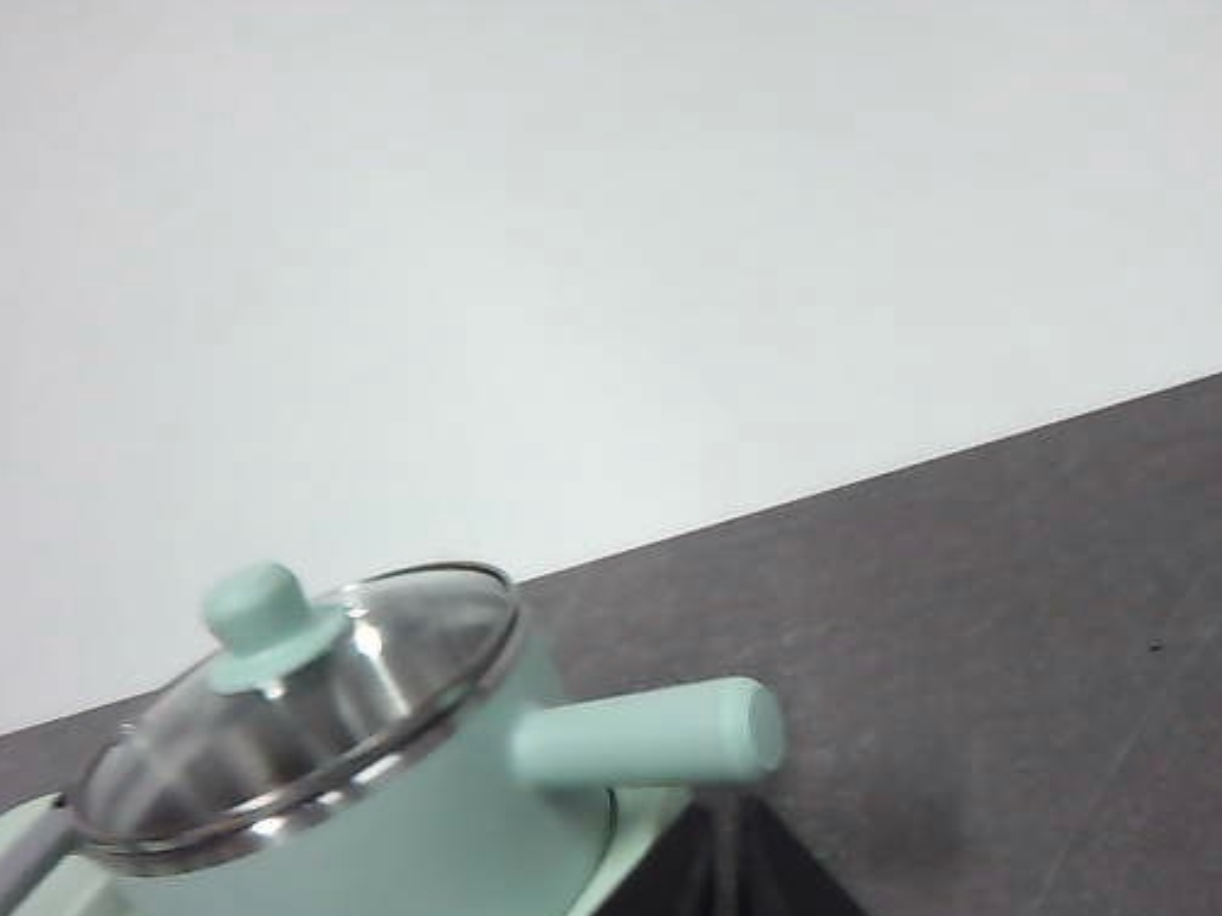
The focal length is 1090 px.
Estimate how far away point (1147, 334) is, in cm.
70.2
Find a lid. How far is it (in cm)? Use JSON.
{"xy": [280, 730], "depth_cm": 33.3}
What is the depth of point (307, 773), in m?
0.313
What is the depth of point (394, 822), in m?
0.321
